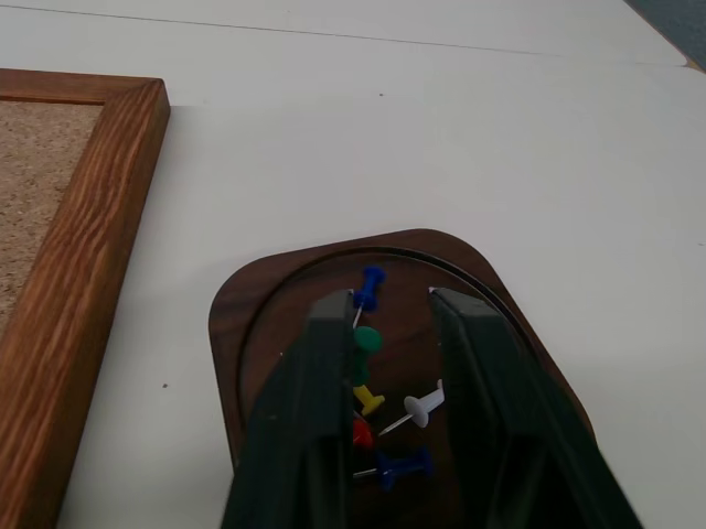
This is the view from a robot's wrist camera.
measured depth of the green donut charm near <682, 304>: not in the image
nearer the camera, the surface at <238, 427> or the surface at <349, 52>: the surface at <238, 427>
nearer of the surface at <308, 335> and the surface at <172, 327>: the surface at <308, 335>
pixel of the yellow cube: not in frame
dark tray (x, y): <238, 320>
